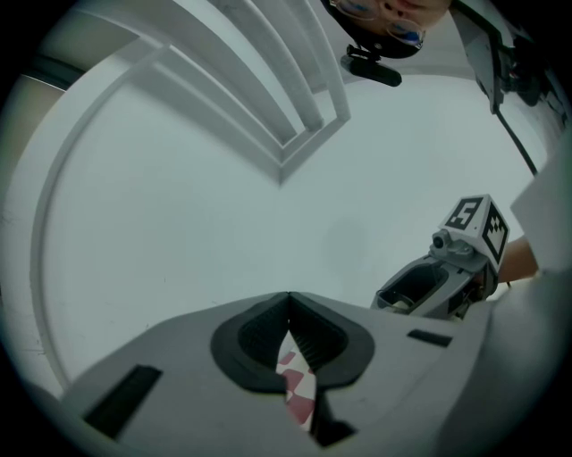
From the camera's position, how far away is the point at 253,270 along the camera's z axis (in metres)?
0.599

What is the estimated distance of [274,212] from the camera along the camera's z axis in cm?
79.1

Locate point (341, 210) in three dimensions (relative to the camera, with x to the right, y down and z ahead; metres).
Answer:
(0.269, -0.090, 0.641)

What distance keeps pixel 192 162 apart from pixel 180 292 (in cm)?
42.2

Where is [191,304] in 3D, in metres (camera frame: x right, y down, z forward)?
(-0.304, 0.244, 0.340)

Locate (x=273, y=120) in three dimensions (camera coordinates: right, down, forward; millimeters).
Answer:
(-98, -722, 753)

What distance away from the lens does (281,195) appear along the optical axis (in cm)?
84.7

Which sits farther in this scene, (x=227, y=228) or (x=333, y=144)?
(x=333, y=144)

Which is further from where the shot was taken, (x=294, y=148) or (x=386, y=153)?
(x=294, y=148)

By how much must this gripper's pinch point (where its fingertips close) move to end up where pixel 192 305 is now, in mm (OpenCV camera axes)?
(-311, 194, 232)

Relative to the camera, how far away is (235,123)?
541 mm

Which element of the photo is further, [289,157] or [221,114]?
[289,157]

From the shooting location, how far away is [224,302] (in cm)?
44.6

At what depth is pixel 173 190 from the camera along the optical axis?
32.9 cm

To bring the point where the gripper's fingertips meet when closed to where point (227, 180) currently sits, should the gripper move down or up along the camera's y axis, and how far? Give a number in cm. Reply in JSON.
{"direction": "up", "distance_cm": 24.9}

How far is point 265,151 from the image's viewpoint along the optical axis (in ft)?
2.472

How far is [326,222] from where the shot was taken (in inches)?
26.36

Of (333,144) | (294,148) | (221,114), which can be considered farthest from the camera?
(294,148)

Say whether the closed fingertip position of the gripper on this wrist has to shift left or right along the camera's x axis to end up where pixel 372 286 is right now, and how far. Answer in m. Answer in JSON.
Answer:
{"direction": "right", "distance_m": 0.361}

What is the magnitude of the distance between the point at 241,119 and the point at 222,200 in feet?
1.565

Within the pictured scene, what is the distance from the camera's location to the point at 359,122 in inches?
25.80

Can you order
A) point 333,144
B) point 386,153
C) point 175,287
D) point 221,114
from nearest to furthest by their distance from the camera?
point 175,287 < point 221,114 < point 386,153 < point 333,144

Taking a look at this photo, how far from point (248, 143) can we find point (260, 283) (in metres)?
0.721

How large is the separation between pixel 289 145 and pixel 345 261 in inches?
34.10

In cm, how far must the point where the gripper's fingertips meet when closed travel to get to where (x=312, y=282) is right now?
59.5

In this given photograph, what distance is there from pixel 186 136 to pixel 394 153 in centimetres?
92.7

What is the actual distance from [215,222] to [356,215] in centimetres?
60.6
